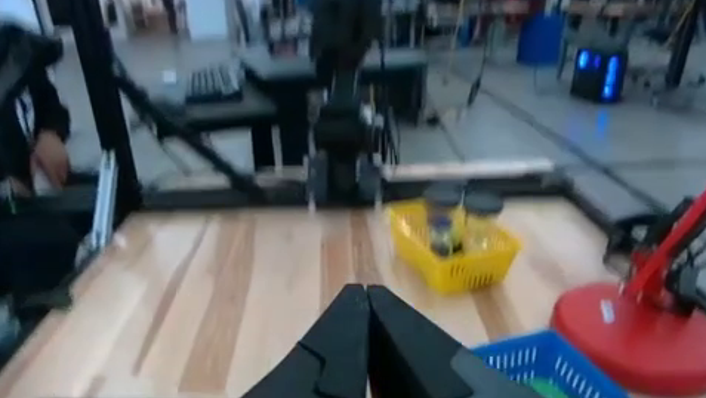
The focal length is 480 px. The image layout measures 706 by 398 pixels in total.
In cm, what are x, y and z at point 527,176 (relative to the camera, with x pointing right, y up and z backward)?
(30.3, 3.8, -86.5)

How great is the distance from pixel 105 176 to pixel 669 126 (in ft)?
14.410

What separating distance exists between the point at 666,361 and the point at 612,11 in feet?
16.973

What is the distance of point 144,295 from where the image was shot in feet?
1.882

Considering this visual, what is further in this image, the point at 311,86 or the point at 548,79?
the point at 548,79

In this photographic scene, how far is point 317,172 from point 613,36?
4.933 m

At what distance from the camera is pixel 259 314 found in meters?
0.539

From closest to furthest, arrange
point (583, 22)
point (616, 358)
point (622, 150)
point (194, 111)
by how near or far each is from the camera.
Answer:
1. point (616, 358)
2. point (194, 111)
3. point (622, 150)
4. point (583, 22)

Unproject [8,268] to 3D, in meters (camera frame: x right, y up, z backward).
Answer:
(-0.893, -0.179, -1.169)

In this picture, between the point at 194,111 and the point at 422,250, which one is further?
the point at 194,111

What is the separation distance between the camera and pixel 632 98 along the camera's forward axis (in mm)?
4759

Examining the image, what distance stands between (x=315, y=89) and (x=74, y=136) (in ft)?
2.921

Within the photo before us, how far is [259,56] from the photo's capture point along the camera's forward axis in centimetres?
136.6

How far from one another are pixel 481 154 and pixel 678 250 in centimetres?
308.7

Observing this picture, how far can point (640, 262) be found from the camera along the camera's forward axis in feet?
1.549

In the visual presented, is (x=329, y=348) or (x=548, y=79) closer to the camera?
(x=329, y=348)

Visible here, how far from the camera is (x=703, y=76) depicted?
16.489ft

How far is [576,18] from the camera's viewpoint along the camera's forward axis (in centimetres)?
511.4

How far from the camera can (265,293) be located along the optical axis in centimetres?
57.6

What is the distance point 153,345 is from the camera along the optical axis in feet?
1.601

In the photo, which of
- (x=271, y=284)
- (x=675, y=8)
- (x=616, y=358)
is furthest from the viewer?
(x=675, y=8)

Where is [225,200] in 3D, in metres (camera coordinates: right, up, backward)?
(-0.215, -0.003, -0.796)

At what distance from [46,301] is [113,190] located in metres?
0.233
